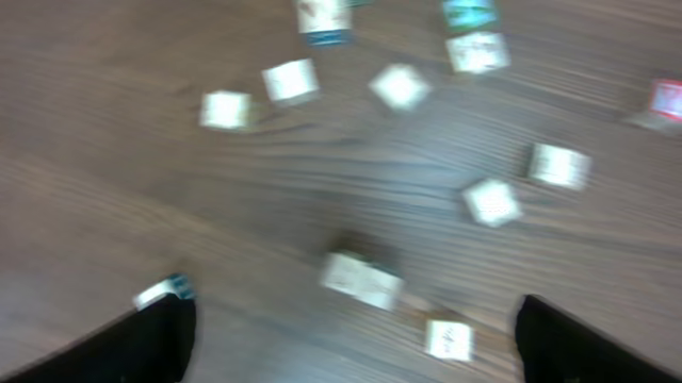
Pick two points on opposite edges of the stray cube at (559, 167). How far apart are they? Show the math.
True span ≈ 3.1 cm
Edge pixels: (556, 185), (564, 149)
Apparent span = √((564 − 556)² + (185 − 149)²) = 37 px
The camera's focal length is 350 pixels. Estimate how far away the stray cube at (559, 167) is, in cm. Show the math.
Depth = focal length × true span ÷ apparent span = 350 × 3.1 ÷ 37 = 29.3 cm
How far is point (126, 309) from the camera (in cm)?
34.6
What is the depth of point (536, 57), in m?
0.318
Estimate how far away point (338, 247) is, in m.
0.331
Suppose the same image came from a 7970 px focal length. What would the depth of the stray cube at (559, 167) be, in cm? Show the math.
Depth = focal length × true span ÷ apparent span = 7970 × 3.1 ÷ 37 = 667.8 cm
